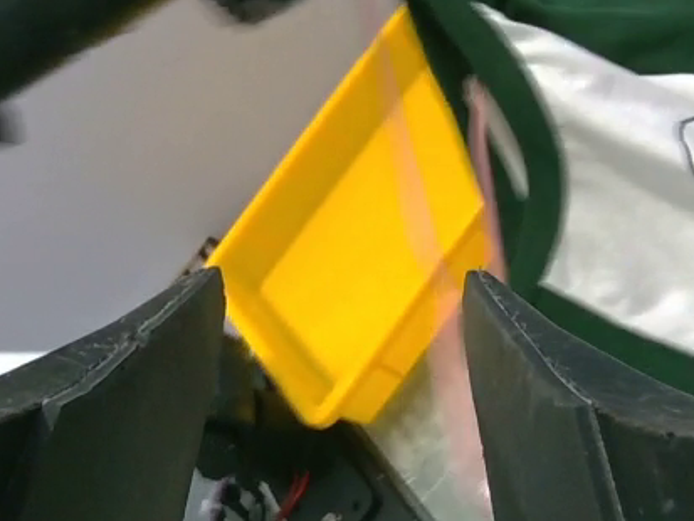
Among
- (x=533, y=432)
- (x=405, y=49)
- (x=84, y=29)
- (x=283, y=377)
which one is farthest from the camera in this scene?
(x=405, y=49)

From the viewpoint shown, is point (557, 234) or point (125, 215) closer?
point (557, 234)

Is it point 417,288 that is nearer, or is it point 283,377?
point 417,288

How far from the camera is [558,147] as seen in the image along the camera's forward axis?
0.358m

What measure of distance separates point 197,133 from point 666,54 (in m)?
0.477

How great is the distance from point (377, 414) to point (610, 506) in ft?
1.538

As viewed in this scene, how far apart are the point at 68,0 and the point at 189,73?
1.493 ft

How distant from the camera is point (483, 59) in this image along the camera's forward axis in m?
0.345

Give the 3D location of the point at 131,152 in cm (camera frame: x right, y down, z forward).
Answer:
(-22.3, -11.3, 68.2)

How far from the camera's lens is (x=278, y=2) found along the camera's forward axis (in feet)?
0.831

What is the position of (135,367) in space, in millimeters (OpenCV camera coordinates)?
(-31, 15, 98)

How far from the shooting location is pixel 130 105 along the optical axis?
65.9 centimetres

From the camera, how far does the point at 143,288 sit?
0.764m

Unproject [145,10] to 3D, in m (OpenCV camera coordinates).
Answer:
(-0.079, -0.097, 0.251)

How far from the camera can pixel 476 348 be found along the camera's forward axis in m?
0.134

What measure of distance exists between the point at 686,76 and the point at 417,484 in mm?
323

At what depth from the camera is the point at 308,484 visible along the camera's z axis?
1.716 feet

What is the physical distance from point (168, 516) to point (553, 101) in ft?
1.024

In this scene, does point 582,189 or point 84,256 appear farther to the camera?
point 84,256

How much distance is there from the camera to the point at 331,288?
61.3 cm

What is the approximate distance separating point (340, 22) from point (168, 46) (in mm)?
192

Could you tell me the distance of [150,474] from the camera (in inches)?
4.16

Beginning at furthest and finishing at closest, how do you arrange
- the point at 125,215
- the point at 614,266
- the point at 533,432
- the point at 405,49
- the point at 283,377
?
the point at 125,215
the point at 405,49
the point at 283,377
the point at 614,266
the point at 533,432
